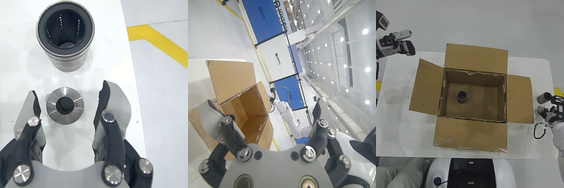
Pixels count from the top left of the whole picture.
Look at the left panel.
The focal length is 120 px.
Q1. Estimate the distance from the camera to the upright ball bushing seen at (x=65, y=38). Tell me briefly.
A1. 0.147 m, roughly.

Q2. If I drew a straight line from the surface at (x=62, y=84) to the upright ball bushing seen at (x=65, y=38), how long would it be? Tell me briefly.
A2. 0.061 m

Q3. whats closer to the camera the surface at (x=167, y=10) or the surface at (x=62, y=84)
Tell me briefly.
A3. The surface at (x=62, y=84), I think.

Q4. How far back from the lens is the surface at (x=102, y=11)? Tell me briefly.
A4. 0.169 m.

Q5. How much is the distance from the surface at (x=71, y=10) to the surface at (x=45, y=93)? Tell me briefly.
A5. About 0.107 m apart.

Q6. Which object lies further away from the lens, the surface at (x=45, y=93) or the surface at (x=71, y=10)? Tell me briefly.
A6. Looks like the surface at (x=45, y=93).

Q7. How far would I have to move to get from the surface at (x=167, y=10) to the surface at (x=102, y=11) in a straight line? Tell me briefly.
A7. About 0.973 m apart.

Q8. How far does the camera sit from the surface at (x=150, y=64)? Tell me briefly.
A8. 0.820 m.

